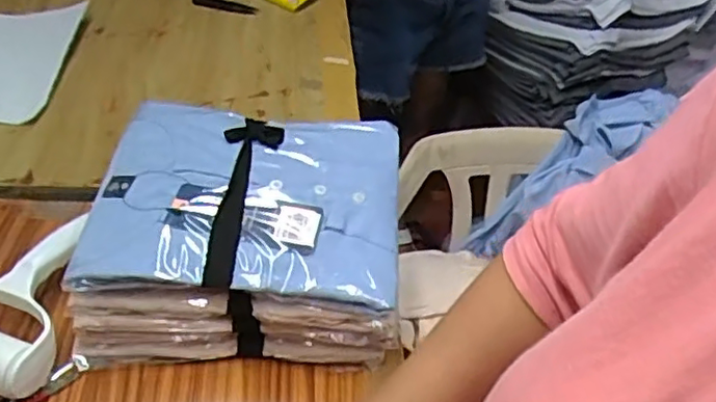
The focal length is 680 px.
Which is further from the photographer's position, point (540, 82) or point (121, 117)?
point (540, 82)

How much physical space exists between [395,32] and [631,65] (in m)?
0.666

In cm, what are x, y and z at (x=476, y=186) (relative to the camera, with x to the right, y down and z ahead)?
(18.2, -2.2, 104.2)

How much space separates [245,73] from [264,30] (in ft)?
0.268

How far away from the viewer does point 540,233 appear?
0.421m

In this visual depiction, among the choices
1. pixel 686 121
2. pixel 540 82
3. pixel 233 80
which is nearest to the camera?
pixel 686 121

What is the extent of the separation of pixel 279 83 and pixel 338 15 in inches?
6.76

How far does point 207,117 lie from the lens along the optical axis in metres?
0.621

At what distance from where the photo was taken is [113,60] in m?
0.875

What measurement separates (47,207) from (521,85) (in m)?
1.168

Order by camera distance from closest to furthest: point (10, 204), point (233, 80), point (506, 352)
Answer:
point (506, 352), point (10, 204), point (233, 80)

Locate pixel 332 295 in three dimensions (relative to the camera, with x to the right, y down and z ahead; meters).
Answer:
(-0.020, 0.071, 0.508)

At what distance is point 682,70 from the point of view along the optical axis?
196.6 cm

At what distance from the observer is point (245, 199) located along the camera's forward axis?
54.8cm

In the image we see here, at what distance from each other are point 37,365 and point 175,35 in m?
0.576

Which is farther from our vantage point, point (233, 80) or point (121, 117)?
point (233, 80)

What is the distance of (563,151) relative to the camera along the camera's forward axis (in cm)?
102.0

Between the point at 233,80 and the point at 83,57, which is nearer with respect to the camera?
the point at 83,57

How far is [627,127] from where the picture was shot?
1.027 meters

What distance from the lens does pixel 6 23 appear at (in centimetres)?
91.4

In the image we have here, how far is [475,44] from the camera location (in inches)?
60.46

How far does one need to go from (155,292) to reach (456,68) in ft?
3.863

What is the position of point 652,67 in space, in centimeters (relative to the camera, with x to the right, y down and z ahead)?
(72.8, -33.1, 169.9)
